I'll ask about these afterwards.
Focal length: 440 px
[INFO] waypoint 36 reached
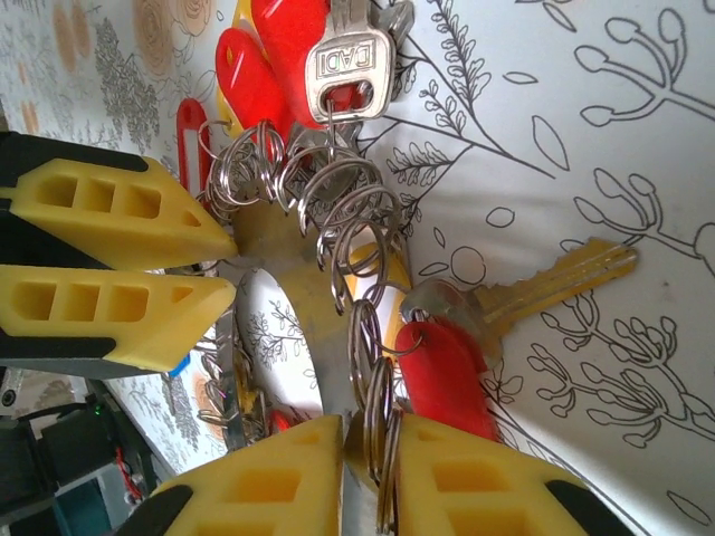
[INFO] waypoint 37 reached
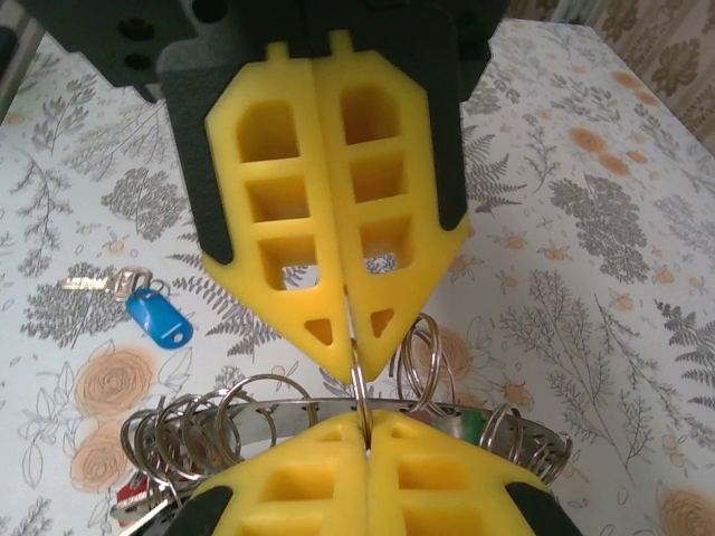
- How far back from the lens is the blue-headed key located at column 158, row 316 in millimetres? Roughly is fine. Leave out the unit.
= 265
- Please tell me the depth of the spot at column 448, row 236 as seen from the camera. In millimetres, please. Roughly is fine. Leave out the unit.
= 85
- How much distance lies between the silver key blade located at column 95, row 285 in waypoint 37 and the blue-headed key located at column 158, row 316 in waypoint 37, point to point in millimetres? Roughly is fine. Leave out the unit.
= 50
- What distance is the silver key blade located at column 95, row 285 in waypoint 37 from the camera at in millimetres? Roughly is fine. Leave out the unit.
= 275
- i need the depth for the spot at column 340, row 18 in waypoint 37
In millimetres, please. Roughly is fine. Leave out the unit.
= 75
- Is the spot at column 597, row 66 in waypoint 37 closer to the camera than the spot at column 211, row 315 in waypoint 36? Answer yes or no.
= No.
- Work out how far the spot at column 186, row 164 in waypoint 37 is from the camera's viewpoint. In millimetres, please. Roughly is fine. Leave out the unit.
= 78
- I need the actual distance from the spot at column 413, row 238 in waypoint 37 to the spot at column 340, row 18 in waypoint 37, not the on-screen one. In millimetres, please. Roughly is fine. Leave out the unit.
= 41
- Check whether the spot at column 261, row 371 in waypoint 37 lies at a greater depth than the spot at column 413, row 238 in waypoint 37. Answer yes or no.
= Yes.
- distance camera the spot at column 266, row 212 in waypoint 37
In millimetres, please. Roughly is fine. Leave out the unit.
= 89
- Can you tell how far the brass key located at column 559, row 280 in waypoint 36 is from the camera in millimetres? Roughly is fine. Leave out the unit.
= 83
